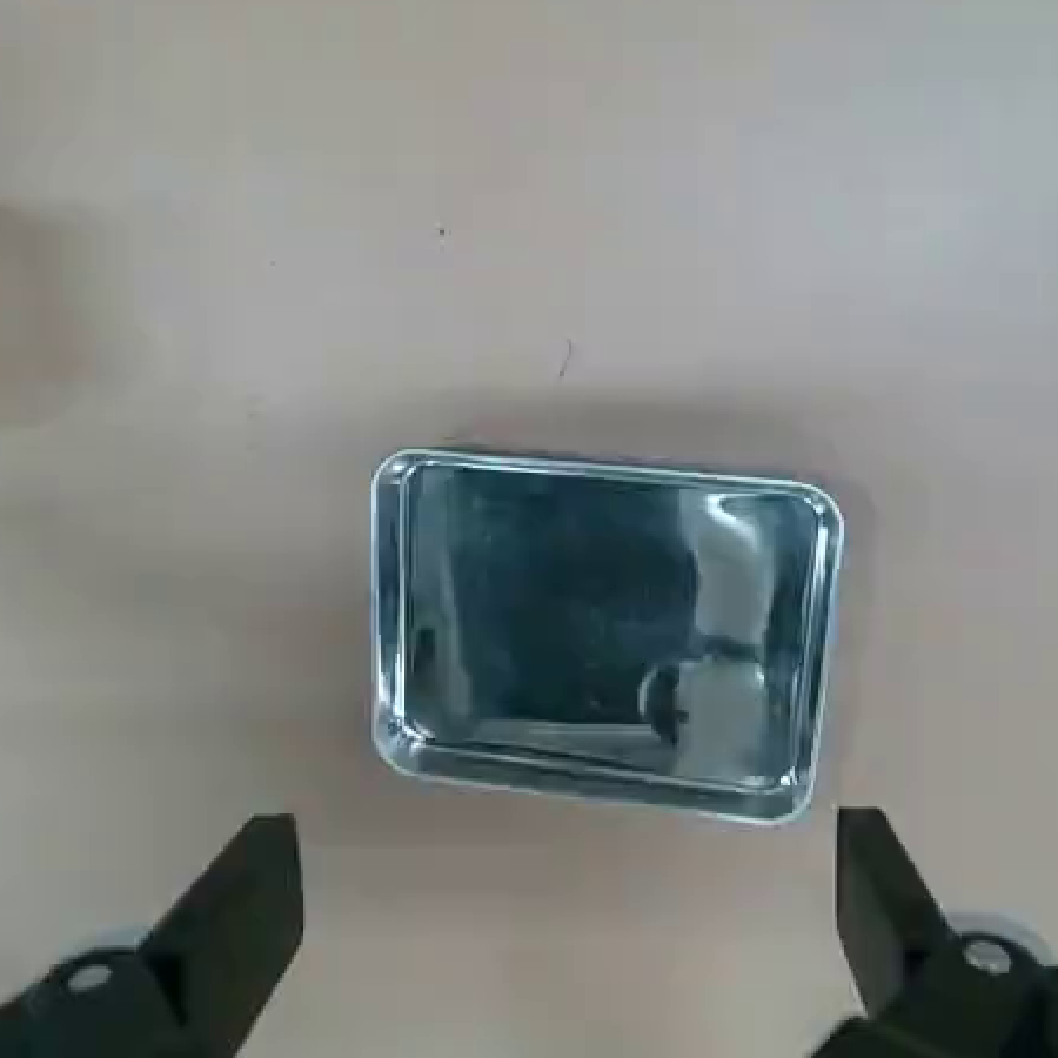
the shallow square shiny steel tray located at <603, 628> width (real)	27 cm.
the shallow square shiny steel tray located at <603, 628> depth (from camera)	54 cm.
